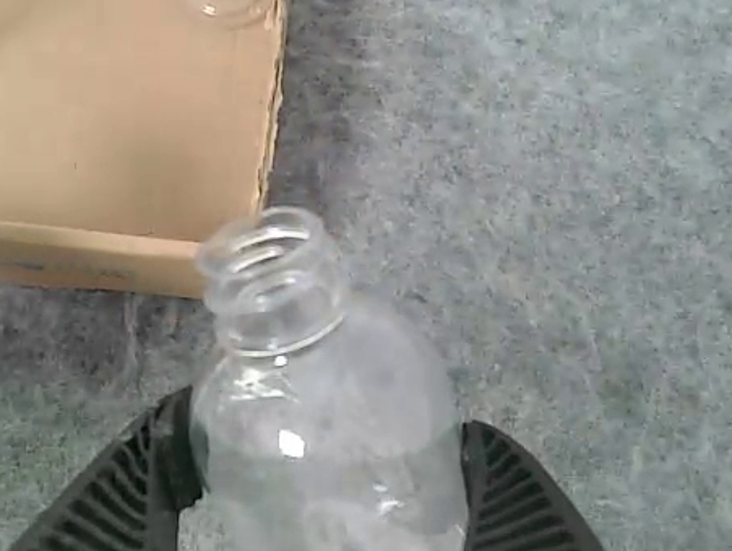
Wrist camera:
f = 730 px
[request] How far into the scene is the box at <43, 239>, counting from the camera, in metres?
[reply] around 0.179 m
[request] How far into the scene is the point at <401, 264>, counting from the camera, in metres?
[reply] around 0.246 m
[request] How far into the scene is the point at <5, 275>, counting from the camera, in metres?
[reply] around 0.220 m
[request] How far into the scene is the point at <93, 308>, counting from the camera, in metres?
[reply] around 0.232 m
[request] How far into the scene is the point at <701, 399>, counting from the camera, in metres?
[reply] around 0.242 m
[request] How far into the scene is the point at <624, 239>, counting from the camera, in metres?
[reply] around 0.256 m
